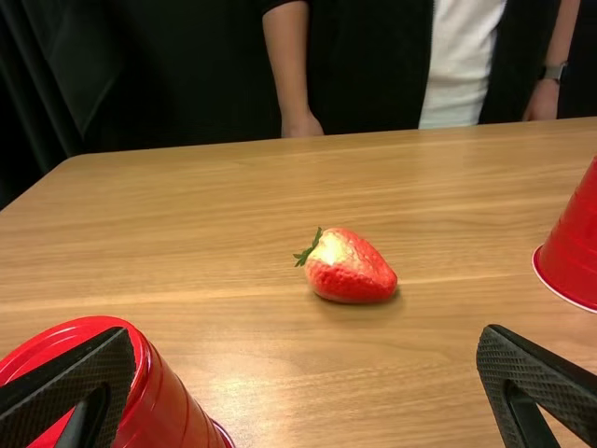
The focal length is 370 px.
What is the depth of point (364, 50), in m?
0.583
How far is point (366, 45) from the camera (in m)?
0.579
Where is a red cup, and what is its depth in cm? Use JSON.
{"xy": [564, 263], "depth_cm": 28.6}
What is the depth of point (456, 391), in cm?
23.2
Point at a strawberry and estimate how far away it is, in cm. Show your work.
Position in the image: (347, 271)
Edges: (314, 239), (376, 301)
Span in pixels = √((376 - 314)² + (301 - 239)²) = 88 px
Actual span ≈ 6.9 cm
Depth = focal length × actual span / span in pixels = 370 × 6.9 / 88 = 29.0 cm
